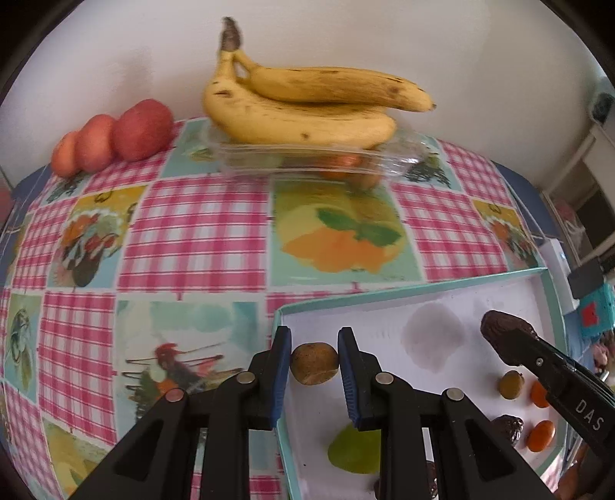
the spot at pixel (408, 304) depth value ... 157 mm
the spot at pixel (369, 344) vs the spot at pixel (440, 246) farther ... the spot at pixel (440, 246)
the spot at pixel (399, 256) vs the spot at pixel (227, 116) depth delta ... 44 mm
